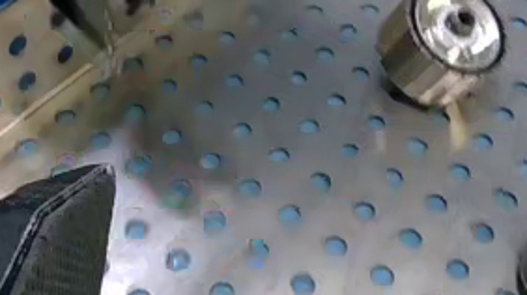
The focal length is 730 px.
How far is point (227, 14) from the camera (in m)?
0.26
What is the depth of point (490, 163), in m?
0.23
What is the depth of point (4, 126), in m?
0.22
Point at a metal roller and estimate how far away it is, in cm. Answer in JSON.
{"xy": [440, 43], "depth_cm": 22.2}
